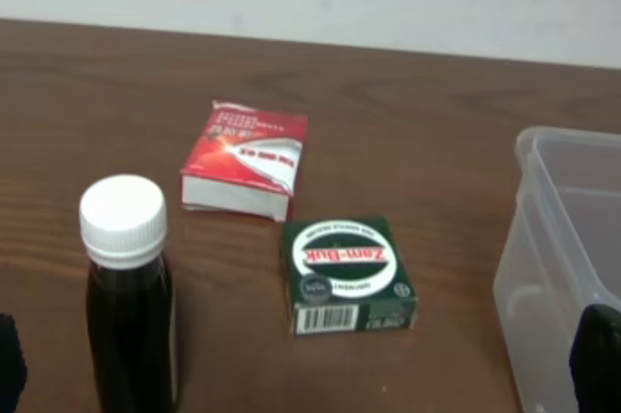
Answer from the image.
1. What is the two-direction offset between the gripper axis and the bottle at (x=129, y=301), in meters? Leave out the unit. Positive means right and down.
(-0.055, 0.073)
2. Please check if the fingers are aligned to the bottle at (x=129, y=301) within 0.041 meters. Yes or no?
no
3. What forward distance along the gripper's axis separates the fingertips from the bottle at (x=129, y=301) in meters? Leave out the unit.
0.089
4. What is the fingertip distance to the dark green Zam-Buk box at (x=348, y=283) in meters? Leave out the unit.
0.207
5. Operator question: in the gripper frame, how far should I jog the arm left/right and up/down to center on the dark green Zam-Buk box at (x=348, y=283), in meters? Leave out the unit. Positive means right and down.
(0.033, 0.126)
